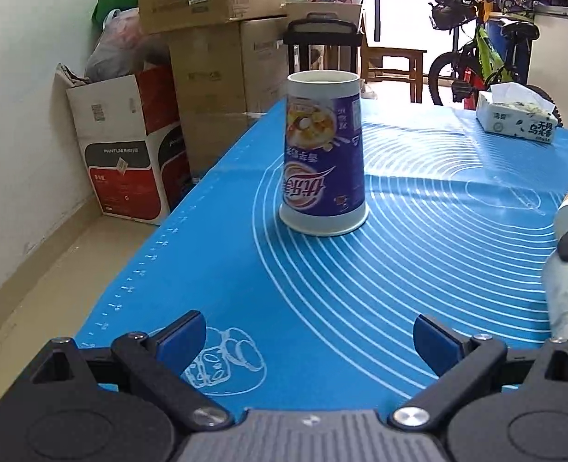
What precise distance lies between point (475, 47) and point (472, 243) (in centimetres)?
141.1

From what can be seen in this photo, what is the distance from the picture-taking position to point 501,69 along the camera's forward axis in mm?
911

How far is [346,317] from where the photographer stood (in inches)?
8.45

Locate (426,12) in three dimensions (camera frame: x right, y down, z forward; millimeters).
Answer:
(1203, -1926, 2379)

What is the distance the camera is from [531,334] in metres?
0.181

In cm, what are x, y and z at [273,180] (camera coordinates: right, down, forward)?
(-1.2, -5.5, 37.2)

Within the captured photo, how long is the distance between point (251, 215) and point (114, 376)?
0.785ft

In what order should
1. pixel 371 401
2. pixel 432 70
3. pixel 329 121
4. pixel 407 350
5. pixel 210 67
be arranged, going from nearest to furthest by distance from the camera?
pixel 371 401
pixel 407 350
pixel 329 121
pixel 210 67
pixel 432 70

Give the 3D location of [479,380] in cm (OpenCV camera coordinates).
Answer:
(4.6, 3.6, 6.7)

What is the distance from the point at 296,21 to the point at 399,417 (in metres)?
0.911

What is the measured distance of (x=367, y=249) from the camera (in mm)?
268

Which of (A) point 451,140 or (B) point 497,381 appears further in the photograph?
(A) point 451,140

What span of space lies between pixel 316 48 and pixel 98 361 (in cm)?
141.8

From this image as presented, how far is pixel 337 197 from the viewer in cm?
27.0

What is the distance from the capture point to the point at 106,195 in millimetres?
1154

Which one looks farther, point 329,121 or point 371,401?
point 329,121

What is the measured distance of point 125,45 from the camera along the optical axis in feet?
2.816

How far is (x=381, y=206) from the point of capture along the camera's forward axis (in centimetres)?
31.7

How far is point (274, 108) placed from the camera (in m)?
0.592

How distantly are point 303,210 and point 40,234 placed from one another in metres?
1.094

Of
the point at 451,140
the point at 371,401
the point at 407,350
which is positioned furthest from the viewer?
the point at 451,140

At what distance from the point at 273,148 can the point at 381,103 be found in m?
0.287

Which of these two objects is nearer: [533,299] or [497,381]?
[497,381]
